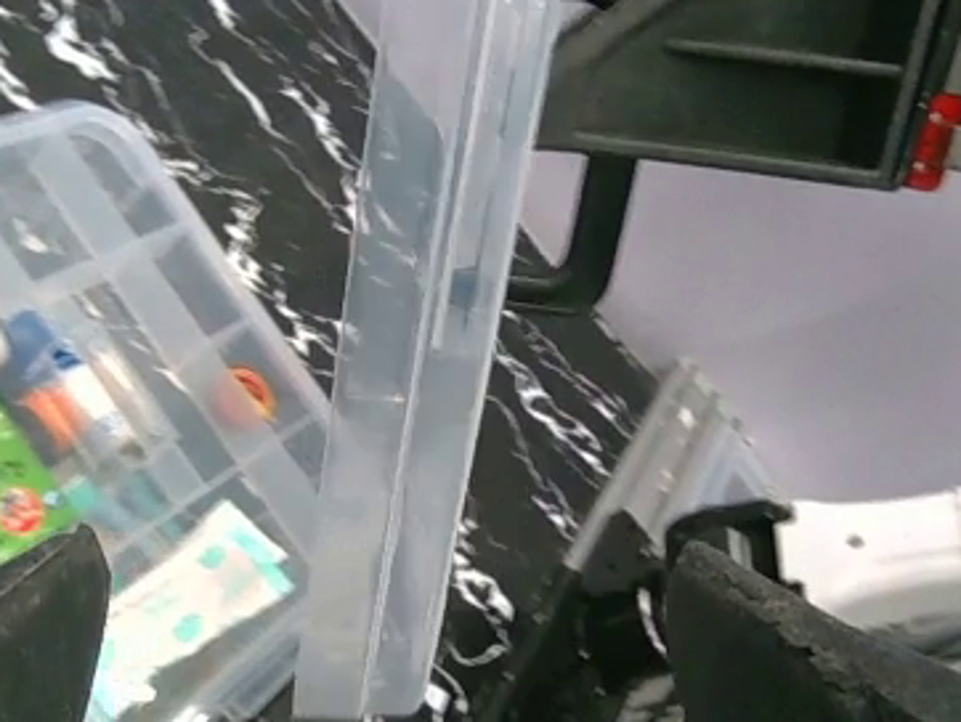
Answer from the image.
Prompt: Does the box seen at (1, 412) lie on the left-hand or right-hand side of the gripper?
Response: To bring the tool in line with the box seen at (1, 412), nudge it left.

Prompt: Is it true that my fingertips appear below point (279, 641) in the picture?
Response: No.

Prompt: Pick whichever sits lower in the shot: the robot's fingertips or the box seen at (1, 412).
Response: In the shot, the robot's fingertips appear lower than the box seen at (1, 412).

